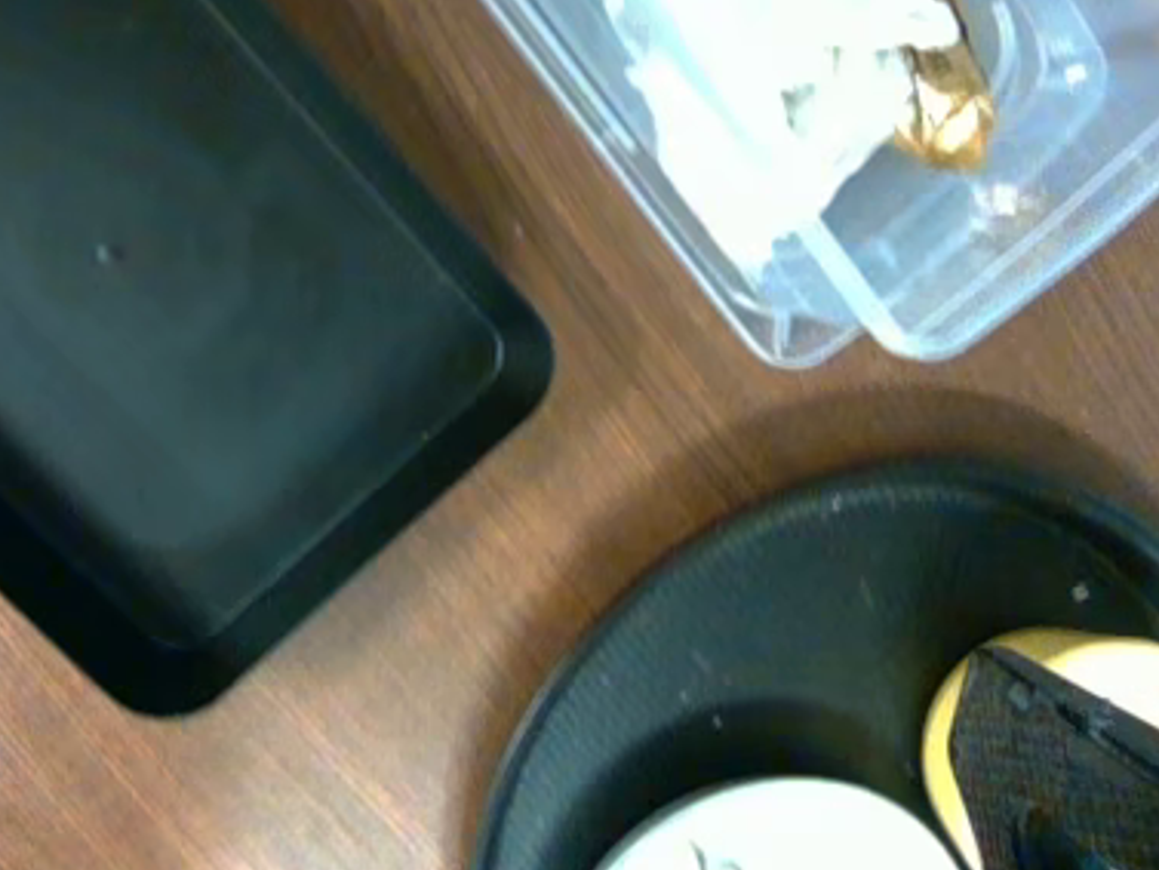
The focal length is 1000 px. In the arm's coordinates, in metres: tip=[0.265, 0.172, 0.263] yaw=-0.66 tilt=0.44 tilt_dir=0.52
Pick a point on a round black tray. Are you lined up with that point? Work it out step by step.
Round black tray: pixel (760, 671)
Going straight down, the gripper lands at: (344, 409)
Gap right in the image ≈ 0.165 m
Gap up in the image ≈ -0.107 m
Image right, in the arm's axes = (cos(yaw), sin(yaw)) = (cos(-0.66), sin(-0.66)) = (0.790, -0.613)
Image up, in the arm's axes = (-sin(yaw), cos(yaw)) = (0.613, 0.790)
Move = gap right × image right + gap up × image up = 0.165 × (0.790, -0.613) + (-0.107) × (0.613, 0.790) = (0.065, -0.186) m
New position = tip + move = (0.265, 0.172) + (0.065, -0.186) = (0.330, -0.014) m
Distance to move = √(0.065² + (-0.186)²) = 0.197 m
Lined up (within 0.02 m)? 0.197 ≥ 0.02, so no
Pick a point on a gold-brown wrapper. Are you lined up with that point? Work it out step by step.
Gold-brown wrapper: pixel (945, 133)
Going straight down, the gripper lands at: (344, 409)
Gap right in the image ≈ 0.220 m
Gap up in the image ≈ 0.103 m
Image right, in the arm's axes = (cos(yaw), sin(yaw)) = (cos(-0.66), sin(-0.66)) = (0.790, -0.613)
Image up, in the arm's axes = (-sin(yaw), cos(yaw)) = (0.613, 0.790)
Move = gap right × image right + gap up × image up = 0.220 × (0.790, -0.613) + 0.103 × (0.613, 0.790) = (0.237, -0.053) m
New position = tip + move = (0.265, 0.172) + (0.237, -0.053) = (0.502, 0.119) m
Distance to move = √(0.237² + (-0.053)²) = 0.243 m
Lined up (within 0.02 m)? 0.243 ≥ 0.02, so no
